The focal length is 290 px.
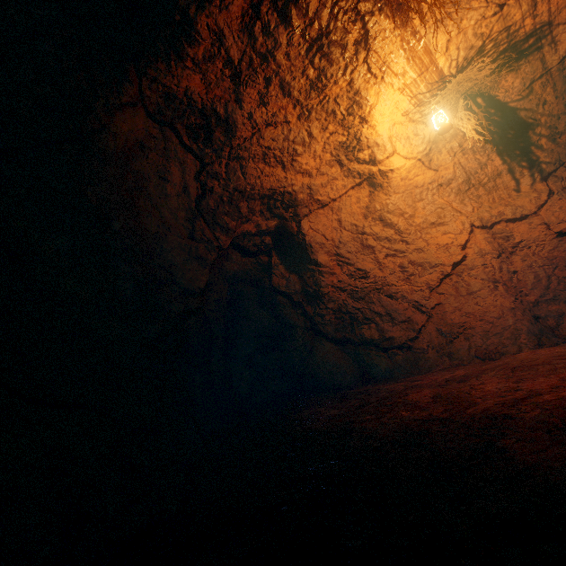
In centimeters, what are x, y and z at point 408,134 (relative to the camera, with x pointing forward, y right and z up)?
(588, 258, 305)

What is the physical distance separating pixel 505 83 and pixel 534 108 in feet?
2.73

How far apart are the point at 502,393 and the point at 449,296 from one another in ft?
11.0

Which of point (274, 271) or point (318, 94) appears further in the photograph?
point (274, 271)

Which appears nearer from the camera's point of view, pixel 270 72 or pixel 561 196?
pixel 270 72

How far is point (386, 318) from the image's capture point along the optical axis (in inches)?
250

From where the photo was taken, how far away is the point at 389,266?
651cm

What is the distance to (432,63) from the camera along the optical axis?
4875mm

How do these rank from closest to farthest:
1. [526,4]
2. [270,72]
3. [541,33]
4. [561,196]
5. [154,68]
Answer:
[154,68], [270,72], [526,4], [541,33], [561,196]

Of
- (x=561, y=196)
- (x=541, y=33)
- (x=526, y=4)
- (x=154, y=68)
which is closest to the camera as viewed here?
(x=154, y=68)

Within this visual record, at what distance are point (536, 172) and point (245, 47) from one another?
606 centimetres

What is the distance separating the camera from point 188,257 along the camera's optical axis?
199 inches

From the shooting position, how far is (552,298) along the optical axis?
204 inches

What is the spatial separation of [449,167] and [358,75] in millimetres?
3161

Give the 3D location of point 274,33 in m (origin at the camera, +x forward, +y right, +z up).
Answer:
(3.63, -0.11, 3.16)

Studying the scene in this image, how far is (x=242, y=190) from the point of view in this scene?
17.4 feet

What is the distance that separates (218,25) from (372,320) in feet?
18.5

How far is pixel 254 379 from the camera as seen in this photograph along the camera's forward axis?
6.62 metres

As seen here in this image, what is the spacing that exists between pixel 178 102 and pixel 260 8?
150 cm

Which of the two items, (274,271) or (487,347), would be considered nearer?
(487,347)

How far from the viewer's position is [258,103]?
437 cm

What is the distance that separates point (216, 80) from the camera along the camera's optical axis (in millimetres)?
3881

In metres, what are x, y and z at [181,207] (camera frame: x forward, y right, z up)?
(4.83, -1.69, 1.27)
